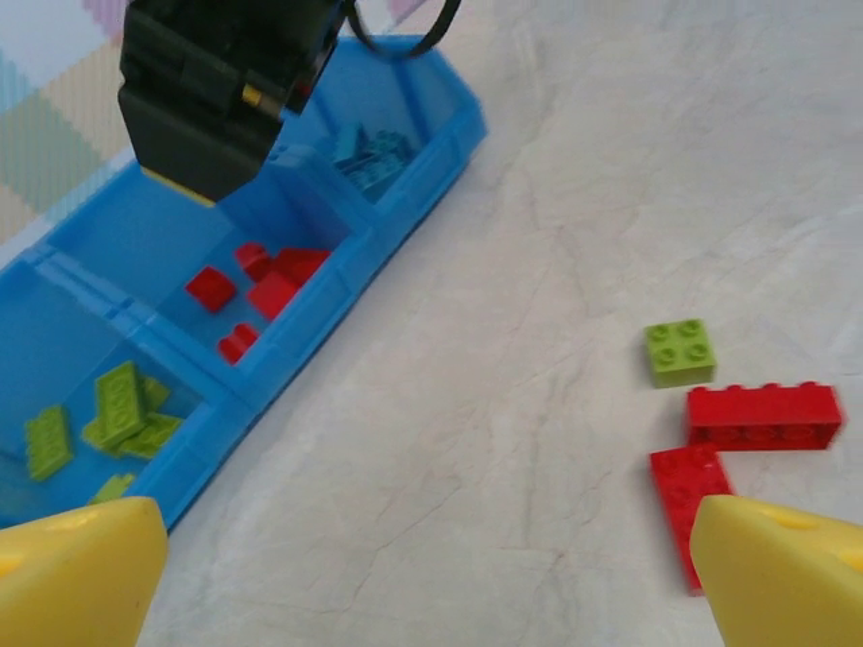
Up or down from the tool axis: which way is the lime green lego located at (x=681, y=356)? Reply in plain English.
To aim directly at the lime green lego located at (x=681, y=356), the end effector must shift, in its own frame, down.
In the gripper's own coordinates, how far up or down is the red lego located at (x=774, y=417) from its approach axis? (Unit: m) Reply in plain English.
The TCP, moving up or down in the gripper's own frame to center on the red lego located at (x=774, y=417), needs to go 0.074 meters down.
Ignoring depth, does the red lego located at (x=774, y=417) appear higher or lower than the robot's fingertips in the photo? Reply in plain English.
The red lego located at (x=774, y=417) is higher in the photo.
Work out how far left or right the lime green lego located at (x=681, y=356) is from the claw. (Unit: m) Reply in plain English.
To be in line with the lime green lego located at (x=681, y=356), the fingertips should slide 0.142 meters to the right.
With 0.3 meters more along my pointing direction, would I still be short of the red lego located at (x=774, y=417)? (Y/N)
N
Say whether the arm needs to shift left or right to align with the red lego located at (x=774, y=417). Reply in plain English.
The red lego located at (x=774, y=417) is positioned to the gripper's right.
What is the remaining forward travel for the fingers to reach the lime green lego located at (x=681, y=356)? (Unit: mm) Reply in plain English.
The forward offset of the lime green lego located at (x=681, y=356) from the gripper's fingertips along the tool axis is 185 millimeters.
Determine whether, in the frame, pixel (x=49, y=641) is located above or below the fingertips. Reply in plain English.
In the frame, pixel (x=49, y=641) is below the fingertips.
